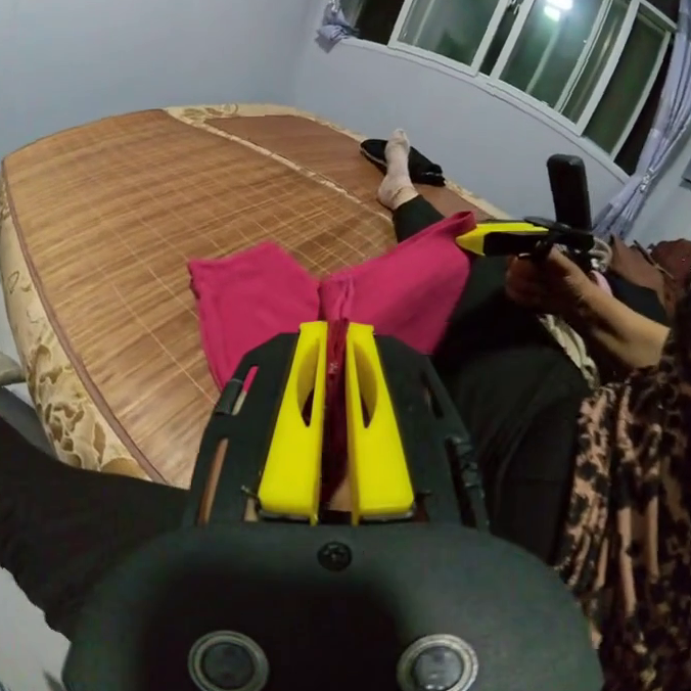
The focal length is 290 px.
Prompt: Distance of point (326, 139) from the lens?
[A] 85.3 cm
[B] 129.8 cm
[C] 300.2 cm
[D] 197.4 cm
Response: [B]

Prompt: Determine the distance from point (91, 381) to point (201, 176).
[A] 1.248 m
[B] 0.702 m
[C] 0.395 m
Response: [B]

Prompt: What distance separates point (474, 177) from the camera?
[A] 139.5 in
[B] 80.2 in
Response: [B]

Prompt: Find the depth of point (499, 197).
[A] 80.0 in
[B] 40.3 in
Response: [A]

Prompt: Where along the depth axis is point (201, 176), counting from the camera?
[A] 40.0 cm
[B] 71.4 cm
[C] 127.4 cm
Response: [B]

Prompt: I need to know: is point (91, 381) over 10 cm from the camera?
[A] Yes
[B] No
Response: [A]

